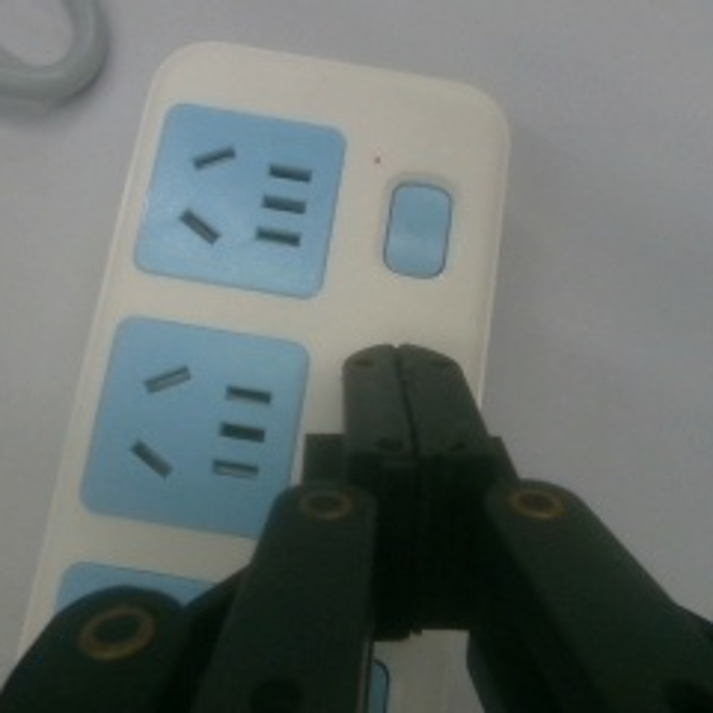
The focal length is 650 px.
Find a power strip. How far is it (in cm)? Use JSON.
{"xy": [304, 245], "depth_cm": 11.8}
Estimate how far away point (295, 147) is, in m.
0.121
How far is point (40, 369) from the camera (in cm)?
14.1
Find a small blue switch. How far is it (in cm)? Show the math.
Location: (420, 227)
Edges: (412, 274), (425, 185)
Apparent size = sqrt((425 - 412)**2 + (274 - 185)**2) = 90 px
Actual size ~ 1.7 cm
Depth = focal length * actual size / apparent size = 650 * 1.7 / 90 = 12.3 cm
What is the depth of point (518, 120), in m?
0.157
